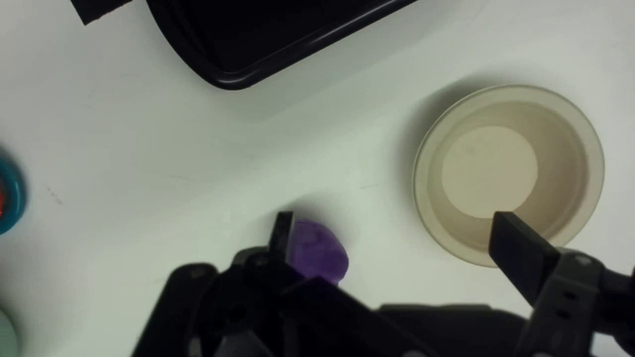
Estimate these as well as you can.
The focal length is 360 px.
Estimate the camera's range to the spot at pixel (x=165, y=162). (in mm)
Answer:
346mm
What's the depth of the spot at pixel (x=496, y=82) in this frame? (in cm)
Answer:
32.5cm
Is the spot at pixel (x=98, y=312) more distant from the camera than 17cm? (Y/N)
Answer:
Y
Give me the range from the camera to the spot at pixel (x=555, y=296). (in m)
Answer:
0.091m
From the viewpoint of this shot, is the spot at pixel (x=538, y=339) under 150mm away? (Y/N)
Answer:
Y
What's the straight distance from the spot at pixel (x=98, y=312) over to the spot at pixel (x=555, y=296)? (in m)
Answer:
0.423m
